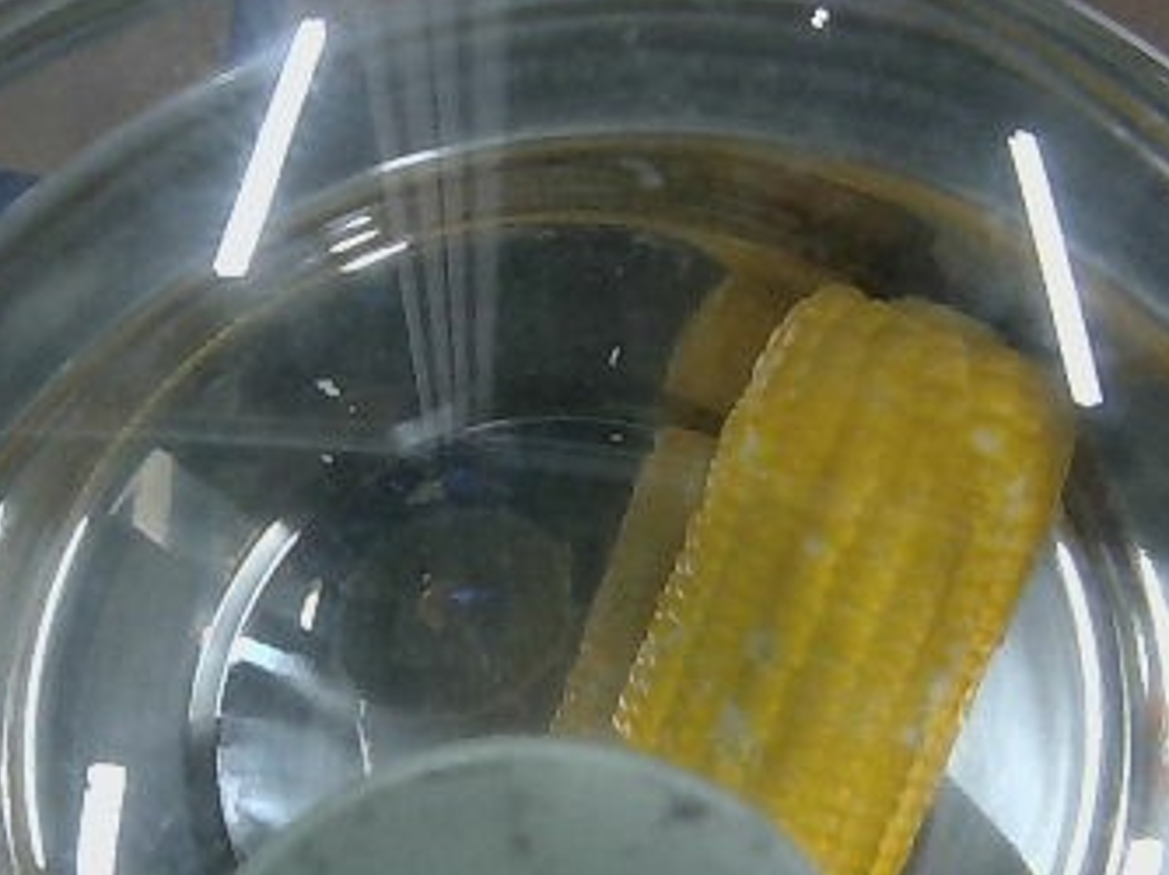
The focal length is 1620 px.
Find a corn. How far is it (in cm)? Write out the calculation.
Position in the image: (859, 558)
Edges: (686, 525), (991, 659)
Size in pixels = sqrt((991 - 686)**2 + (659 - 525)**2) = 333 px
Physical size ~ 4.8 cm
Distance = focal length * physical size / size in pixels = 1620 * 4.8 / 333 = 23.4 cm
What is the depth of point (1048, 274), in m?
0.216
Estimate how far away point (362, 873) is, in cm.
16.0
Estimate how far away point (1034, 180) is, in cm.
20.9
